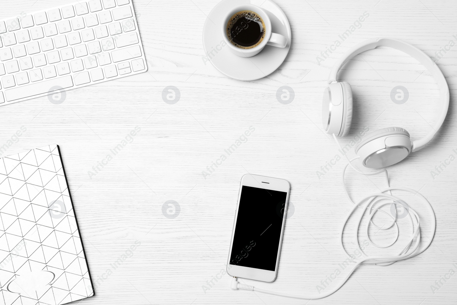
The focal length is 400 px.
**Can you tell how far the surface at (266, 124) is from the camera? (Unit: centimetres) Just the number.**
55.1

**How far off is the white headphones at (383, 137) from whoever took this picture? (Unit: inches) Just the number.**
19.3

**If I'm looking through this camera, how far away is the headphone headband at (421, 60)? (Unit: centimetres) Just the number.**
54.1

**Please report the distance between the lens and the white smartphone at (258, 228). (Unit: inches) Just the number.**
21.2

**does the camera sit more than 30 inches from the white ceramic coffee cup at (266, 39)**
no

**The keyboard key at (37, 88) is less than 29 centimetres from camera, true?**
no

